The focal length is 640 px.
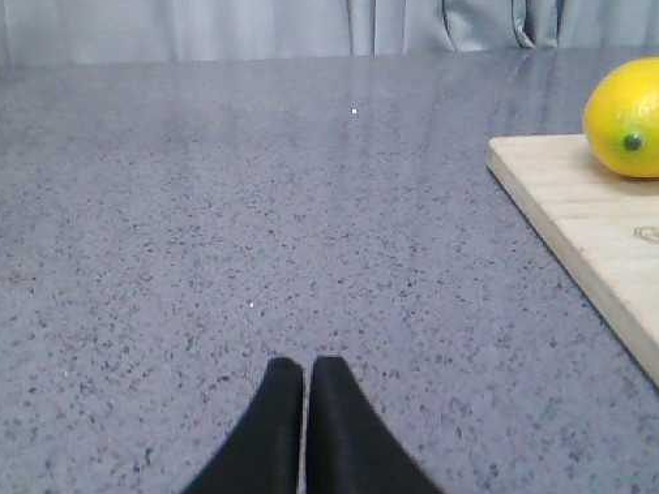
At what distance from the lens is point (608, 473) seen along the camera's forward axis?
0.213 metres

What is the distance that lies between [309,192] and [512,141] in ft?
0.449

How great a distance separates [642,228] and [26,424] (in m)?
0.282

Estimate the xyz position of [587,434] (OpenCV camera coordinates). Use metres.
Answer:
(0.088, 0.064, 0.227)

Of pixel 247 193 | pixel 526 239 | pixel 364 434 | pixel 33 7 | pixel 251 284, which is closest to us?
pixel 364 434

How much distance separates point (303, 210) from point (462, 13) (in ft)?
1.462

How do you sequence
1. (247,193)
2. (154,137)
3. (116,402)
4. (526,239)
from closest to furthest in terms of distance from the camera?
(116,402)
(526,239)
(247,193)
(154,137)

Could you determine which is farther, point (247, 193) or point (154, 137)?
point (154, 137)

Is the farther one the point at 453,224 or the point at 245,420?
the point at 453,224

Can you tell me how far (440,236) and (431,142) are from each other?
0.474 feet

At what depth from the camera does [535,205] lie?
1.143ft

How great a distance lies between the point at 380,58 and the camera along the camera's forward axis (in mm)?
700

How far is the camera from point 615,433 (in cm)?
22.7

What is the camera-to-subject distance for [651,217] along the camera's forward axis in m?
0.327

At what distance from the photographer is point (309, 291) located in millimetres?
305

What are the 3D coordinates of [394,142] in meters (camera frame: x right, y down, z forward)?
(0.048, -0.078, 0.476)

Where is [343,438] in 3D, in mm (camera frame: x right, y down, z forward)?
(2, 25, 87)

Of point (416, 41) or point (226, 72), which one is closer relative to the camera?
point (226, 72)

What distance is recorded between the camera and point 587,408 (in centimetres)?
23.8

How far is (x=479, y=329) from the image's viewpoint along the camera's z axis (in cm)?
27.9

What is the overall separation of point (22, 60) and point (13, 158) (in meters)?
0.293

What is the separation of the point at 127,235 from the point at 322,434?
289 millimetres

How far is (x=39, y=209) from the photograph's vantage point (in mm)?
386
